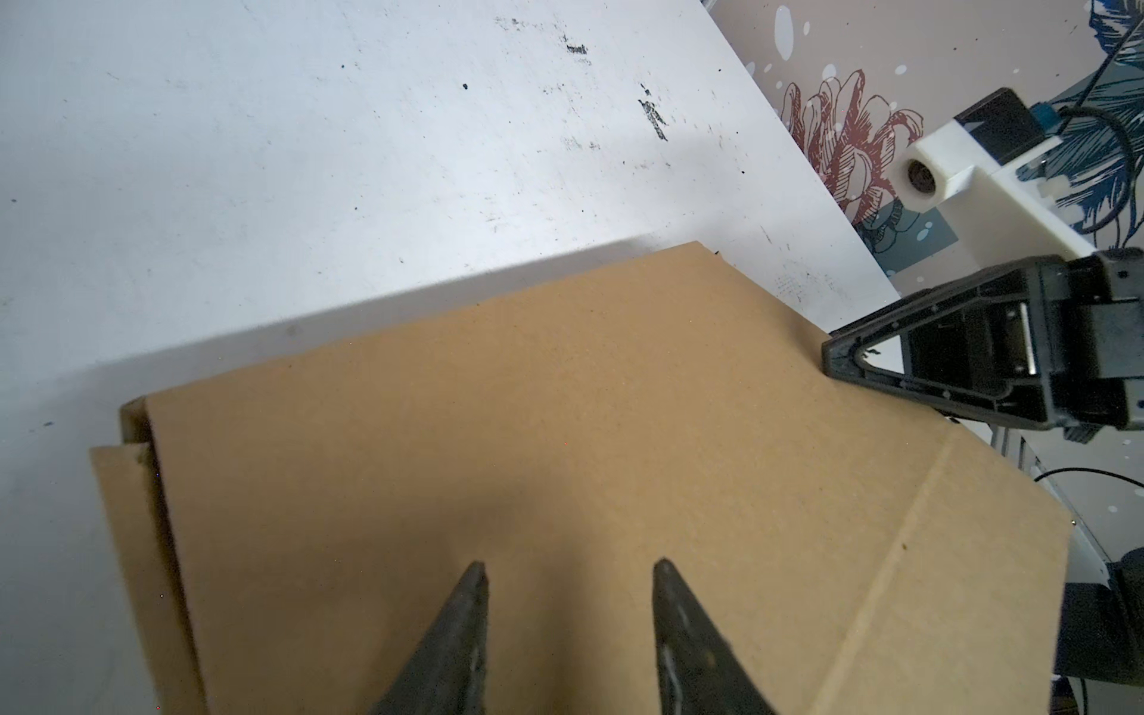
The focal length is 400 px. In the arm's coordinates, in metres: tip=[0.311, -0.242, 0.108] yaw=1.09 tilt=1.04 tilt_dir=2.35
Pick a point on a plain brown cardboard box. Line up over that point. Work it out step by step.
Plain brown cardboard box: pixel (609, 420)
Going straight down, the gripper lands at: (521, 582)
Error right in the image ≈ 0.033 m
Error up in the image ≈ 0.051 m
Image right, in the arm's axes = (cos(yaw), sin(yaw)) = (cos(1.09), sin(1.09)) = (0.462, 0.887)
Image up, in the arm's axes = (-sin(yaw), cos(yaw)) = (-0.887, 0.462)
Move = error right × image right + error up × image up = 0.033 × (0.462, 0.887) + 0.051 × (-0.887, 0.462) = (-0.030, 0.053) m
Goal = tip + move = (0.311, -0.242) + (-0.030, 0.053) = (0.281, -0.189) m
Distance to move = √((-0.030)² + 0.053²) = 0.061 m
Lined up before the move (within 0.02 m)? 0.061 ≥ 0.02, so no
